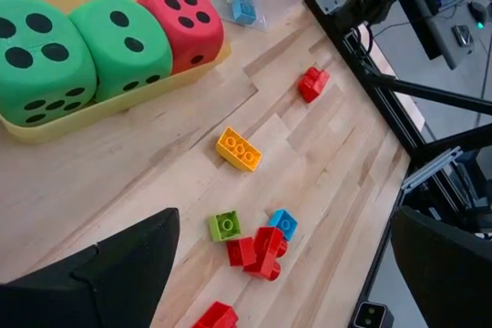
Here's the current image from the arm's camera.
Prompt: Hey, quick one: is the blue block at pixel x=283, y=221 or the green block at pixel x=121, y=31 closer to the gripper's fingertips?
Response: green block

Prompt: The red block at pixel x=240, y=246 stays where it is. Does the green block at pixel x=121, y=31 need to be moved left or right to reach it?
Response: right

Prompt: vertically in the picture, does the red block at pixel x=240, y=246 go down or up to reach the green block at pixel x=121, y=31?
Response: up

Prompt: Is 40 cm forward too short, in the sense that the gripper's fingertips would stop short of the red block at pixel x=240, y=246? Return a boolean.
Response: False

